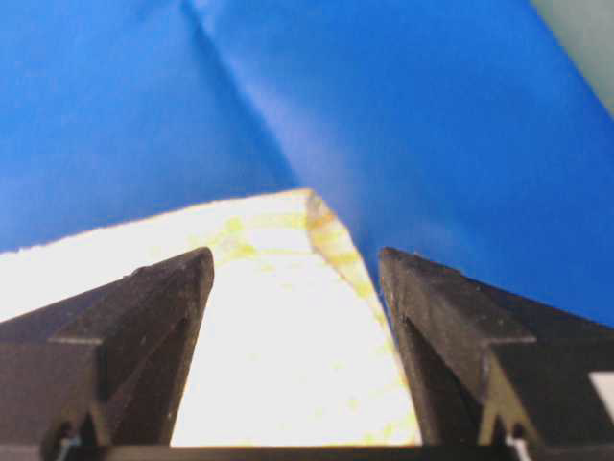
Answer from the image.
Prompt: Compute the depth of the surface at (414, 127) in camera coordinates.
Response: 25.1 cm

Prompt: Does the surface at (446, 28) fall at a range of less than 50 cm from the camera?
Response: yes

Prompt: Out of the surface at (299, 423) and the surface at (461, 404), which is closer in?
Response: the surface at (461, 404)

